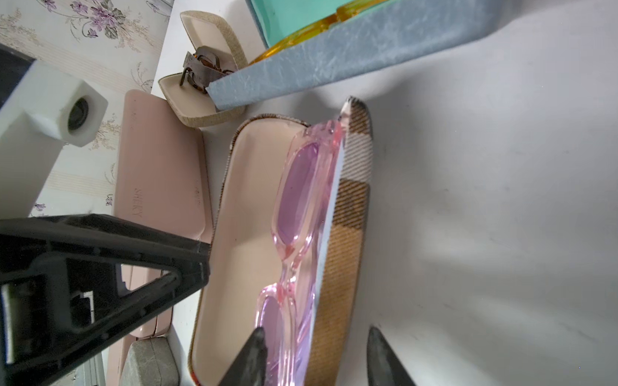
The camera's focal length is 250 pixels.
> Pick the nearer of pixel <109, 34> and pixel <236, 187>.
Pixel <236, 187>
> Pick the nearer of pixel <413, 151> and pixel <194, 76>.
Pixel <413, 151>
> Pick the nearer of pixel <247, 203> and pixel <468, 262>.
Pixel <468, 262>
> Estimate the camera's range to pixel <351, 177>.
Approx. 9.9 cm
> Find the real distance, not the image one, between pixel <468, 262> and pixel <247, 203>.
Approx. 12.2 cm
